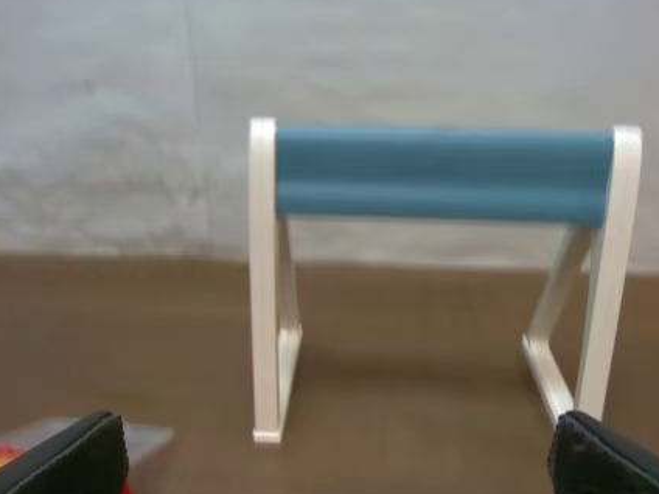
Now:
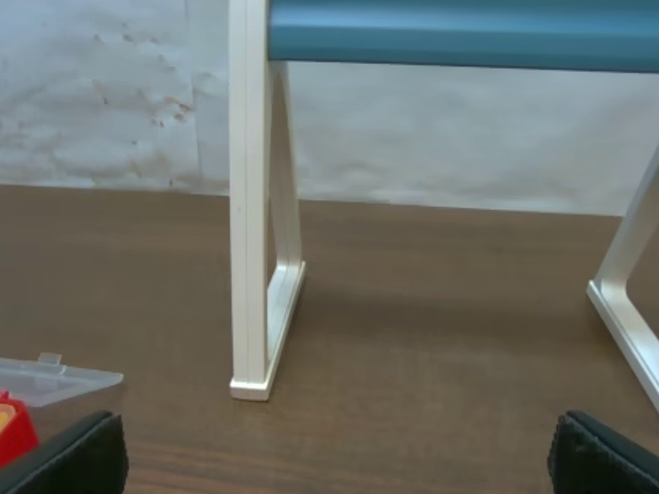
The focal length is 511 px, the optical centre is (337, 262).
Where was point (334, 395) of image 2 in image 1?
[329, 439]
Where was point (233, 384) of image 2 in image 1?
[255, 433]
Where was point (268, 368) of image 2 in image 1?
[280, 419]
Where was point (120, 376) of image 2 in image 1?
[170, 431]
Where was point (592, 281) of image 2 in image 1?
[525, 336]
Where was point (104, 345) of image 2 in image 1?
[153, 405]
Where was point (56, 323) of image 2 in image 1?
[113, 387]
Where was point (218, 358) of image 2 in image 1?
[239, 411]
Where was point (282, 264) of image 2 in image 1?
[284, 333]
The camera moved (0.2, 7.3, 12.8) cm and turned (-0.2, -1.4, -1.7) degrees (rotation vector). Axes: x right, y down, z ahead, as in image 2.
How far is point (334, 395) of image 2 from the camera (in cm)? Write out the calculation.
Same point in image 1: (329, 439)
Lens distortion: small
With the camera's turn undone = (329, 439) rotated by (0.2, 1.4, 1.7) degrees = (336, 437)
Disparity in y = 437 - 395 = 42 px
Pixels from centre = 437 - 262 = 175 px
Depth = (focal length · move down - pixels from centre · move ahead) / disparity = (511 · 7.3 - 175 · 12.8) / 42 = (3730.3 - 2240) / 42 = 1490.3 / 42 = 35.5 cm
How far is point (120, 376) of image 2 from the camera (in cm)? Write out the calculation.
Same point in image 1: (170, 431)
Lens distortion: small
With the camera's turn undone = (170, 431) rotated by (0.2, 1.4, 1.7) degrees = (179, 423)
Disparity in x = 179 - 120 = 59 px
Pixels from centre = 179 - 337 = -158 px
Depth = (focal length · move right - pixels from centre · move ahead) / disparity = (511 · 0.2 - (-158) · 12.8) / 59 = (102.2 - (-2022.4)) / 59 = 2124.6 / 59 = 36.0 cm
